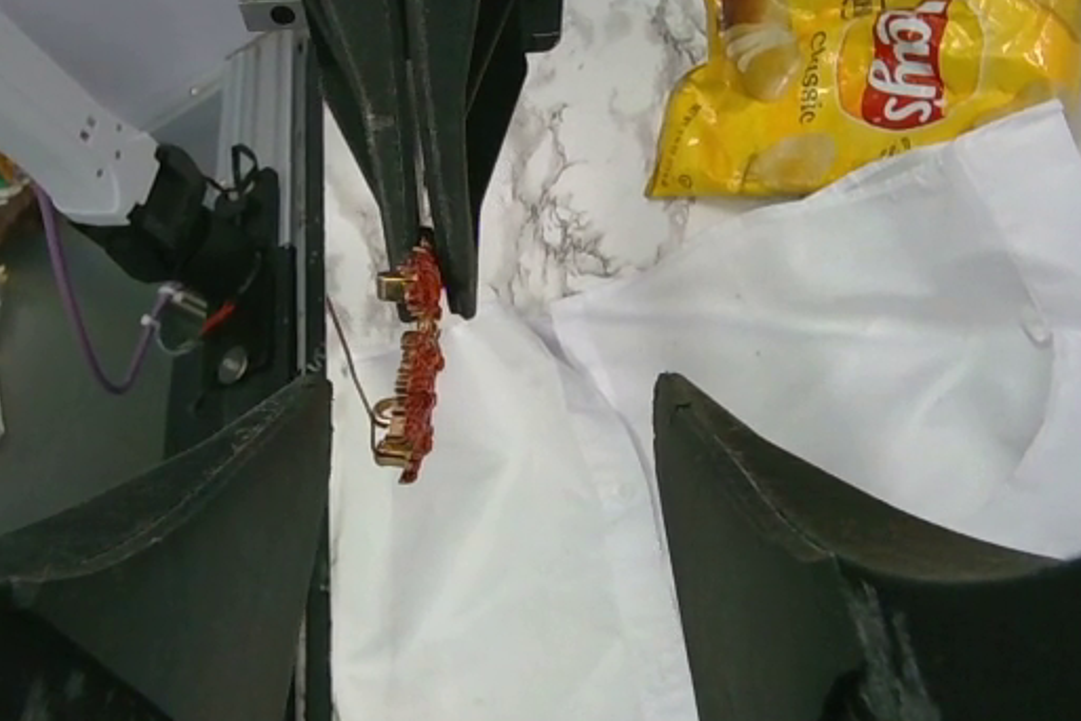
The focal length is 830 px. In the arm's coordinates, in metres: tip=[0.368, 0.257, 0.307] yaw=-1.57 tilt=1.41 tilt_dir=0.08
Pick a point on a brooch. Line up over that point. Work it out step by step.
Brooch: at (405, 378)
Where the gripper would land: (810, 606)
Offset right in the image ≈ -0.012 m
Offset up in the image ≈ 0.003 m
Image right, in the arm's axes = (cos(yaw), sin(yaw)) = (cos(-1.57), sin(-1.57)) = (0.001, -1.000)
Image up, in the arm's axes = (-sin(yaw), cos(yaw)) = (1.000, 0.001)
Move = offset right × image right + offset up × image up = -0.012 × (0.001, -1.000) + 0.003 × (1.000, 0.001) = (0.003, 0.012) m
New position = tip + move = (0.368, 0.257) + (0.003, 0.012) = (0.371, 0.269) m
Length of the move = √(0.003² + 0.012²) = 0.012 m
Lined up to begin with (within 0.02 m)? 0.012 < 0.02, so yes
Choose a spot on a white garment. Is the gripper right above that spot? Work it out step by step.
White garment: at (856, 323)
Where the gripper would land: (810, 606)
Offset right in the image ≈ 0.046 m
Offset up in the image ≈ 0.129 m
Image right, in the arm's axes = (cos(yaw), sin(yaw)) = (cos(-1.57), sin(-1.57)) = (0.001, -1.000)
Image up, in the arm's axes = (-sin(yaw), cos(yaw)) = (1.000, 0.001)
Move = offset right × image right + offset up × image up = 0.046 × (0.001, -1.000) + 0.129 × (1.000, 0.001) = (0.129, -0.046) m
New position = tip + move = (0.368, 0.257) + (0.129, -0.046) = (0.497, 0.211) m
Length of the move = √(0.129² + (-0.046)²) = 0.137 m
Lined up (within 0.02 m)? 0.137 ≥ 0.02, so no
